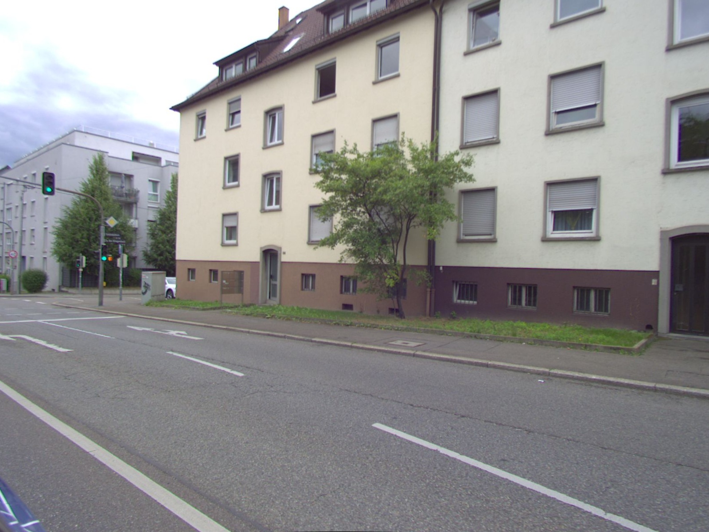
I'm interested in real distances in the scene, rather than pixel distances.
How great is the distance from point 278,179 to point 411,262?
29.2ft

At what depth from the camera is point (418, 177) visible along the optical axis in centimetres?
1238

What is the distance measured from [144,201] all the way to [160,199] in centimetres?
176

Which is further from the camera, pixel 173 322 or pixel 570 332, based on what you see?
pixel 173 322

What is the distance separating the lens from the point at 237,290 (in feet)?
65.4

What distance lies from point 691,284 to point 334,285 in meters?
11.2

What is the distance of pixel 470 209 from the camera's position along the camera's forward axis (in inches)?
551

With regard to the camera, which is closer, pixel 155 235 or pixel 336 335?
pixel 336 335

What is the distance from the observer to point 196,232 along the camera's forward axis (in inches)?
962

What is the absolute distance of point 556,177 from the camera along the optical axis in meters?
12.3

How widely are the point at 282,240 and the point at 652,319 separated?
547 inches

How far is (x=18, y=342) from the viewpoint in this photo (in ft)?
33.8

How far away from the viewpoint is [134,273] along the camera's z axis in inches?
1575

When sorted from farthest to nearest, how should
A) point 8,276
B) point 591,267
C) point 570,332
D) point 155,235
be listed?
point 8,276
point 155,235
point 591,267
point 570,332

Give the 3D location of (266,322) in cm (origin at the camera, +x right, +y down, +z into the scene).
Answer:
(-296, 184, 1473)

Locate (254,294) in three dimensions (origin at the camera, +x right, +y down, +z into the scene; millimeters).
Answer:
(-4766, 1296, 20962)

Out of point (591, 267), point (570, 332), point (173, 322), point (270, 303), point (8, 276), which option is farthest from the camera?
point (8, 276)

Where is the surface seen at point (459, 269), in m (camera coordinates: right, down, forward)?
(3.33, 0.10, 14.16)

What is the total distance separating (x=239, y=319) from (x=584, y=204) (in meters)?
11.4

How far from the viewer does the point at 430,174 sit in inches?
498

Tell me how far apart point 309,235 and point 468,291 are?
7.35m

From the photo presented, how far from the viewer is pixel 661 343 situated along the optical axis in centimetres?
976

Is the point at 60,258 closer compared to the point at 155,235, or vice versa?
the point at 60,258
